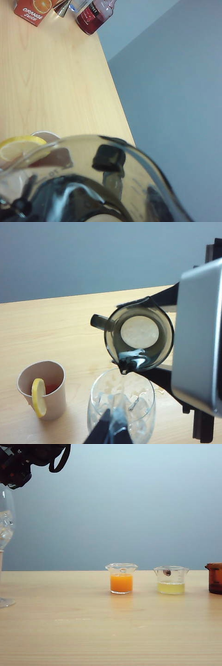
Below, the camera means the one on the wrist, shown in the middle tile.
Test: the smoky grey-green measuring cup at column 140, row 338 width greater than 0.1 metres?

No.

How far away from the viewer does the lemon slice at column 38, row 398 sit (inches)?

11.9 inches.

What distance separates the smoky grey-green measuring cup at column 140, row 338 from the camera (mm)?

196 millimetres.

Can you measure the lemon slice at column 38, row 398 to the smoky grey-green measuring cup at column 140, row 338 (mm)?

199 millimetres.

